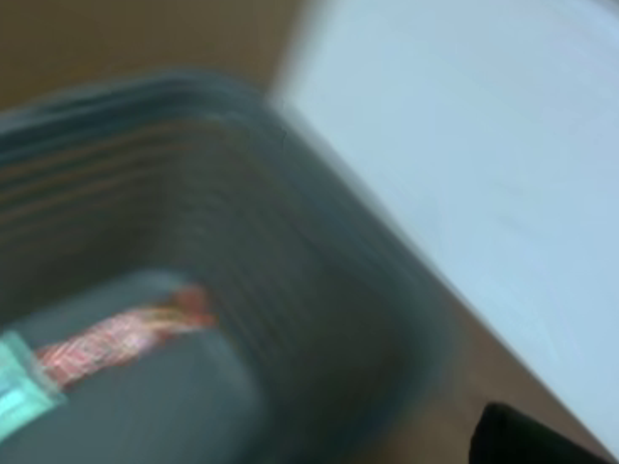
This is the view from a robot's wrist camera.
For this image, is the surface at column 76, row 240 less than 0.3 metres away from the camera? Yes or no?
no
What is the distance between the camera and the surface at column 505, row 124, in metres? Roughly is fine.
about 0.64 metres
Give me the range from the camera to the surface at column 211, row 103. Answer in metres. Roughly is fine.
about 0.41 metres
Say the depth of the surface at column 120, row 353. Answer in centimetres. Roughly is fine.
about 52 centimetres
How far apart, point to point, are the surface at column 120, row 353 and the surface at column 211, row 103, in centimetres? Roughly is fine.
about 27 centimetres
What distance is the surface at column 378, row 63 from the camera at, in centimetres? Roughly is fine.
about 73 centimetres
